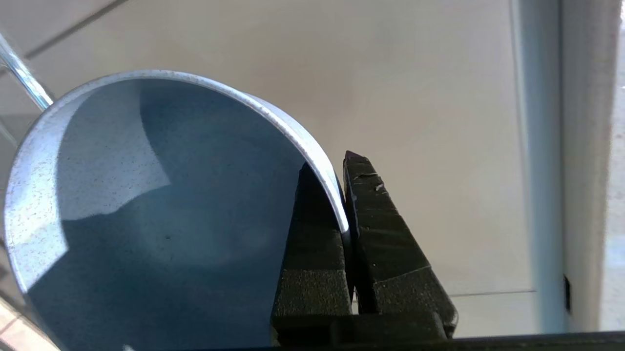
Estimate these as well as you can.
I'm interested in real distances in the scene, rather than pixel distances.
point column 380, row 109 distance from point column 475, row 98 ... 60 mm
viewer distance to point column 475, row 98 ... 202 mm
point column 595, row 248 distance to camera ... 231 mm
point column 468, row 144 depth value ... 220 mm
